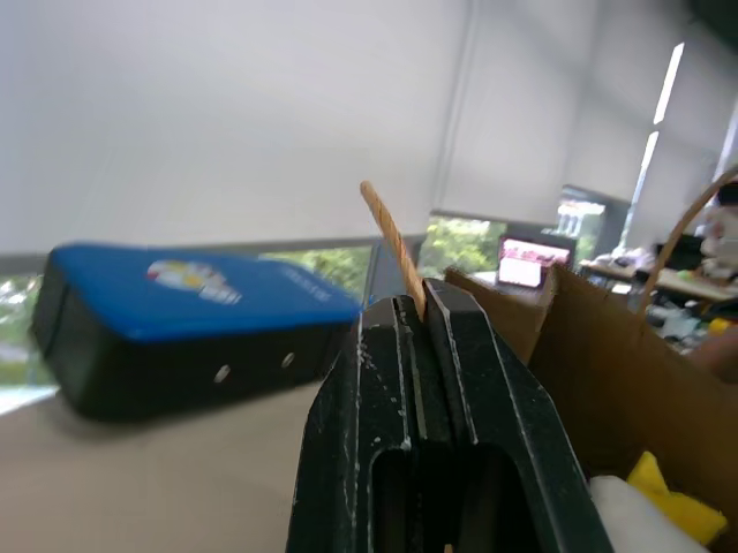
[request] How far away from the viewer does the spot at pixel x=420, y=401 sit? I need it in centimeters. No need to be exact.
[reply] Looks like 6 cm.
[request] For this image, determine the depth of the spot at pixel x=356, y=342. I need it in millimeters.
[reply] 70 mm, roughly.
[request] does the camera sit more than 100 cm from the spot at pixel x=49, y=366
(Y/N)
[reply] N
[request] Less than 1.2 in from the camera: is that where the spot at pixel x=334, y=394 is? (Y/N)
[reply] N
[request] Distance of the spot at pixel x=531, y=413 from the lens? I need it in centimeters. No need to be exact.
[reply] 6 cm, roughly.
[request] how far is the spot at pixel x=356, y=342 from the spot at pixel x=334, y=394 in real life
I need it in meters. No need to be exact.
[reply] About 0.01 m.
